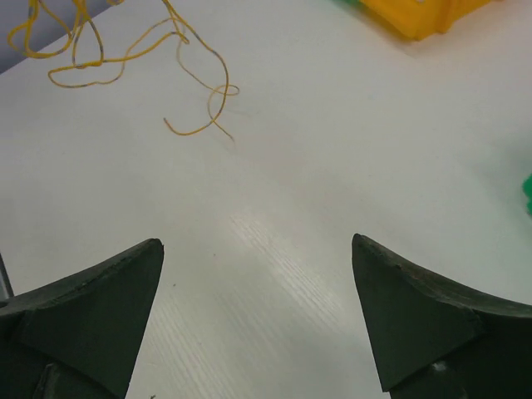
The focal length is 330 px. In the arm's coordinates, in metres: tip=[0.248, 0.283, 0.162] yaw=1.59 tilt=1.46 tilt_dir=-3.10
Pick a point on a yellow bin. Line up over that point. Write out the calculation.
Yellow bin: at (418, 18)
Where the gripper would land: (292, 320)
Error right in the picture: about 0.157 m
Error up in the picture: about 0.289 m
Picture right, in the arm's axes = (cos(yaw), sin(yaw)) = (cos(1.59), sin(1.59)) = (-0.019, 1.000)
Picture up, in the arm's axes = (-sin(yaw), cos(yaw)) = (-1.000, -0.019)
Move = error right * picture right + error up * picture up = 0.157 * (-0.019, 1.000) + 0.289 * (-1.000, -0.019) = (-0.292, 0.152) m
Goal = tip + move = (0.248, 0.283) + (-0.292, 0.152) = (-0.044, 0.435) m
Length of the move = sqrt((-0.292)^2 + 0.152^2) = 0.329 m
Lined up before moving (within 0.02 m)? 0.329 >= 0.02, so no
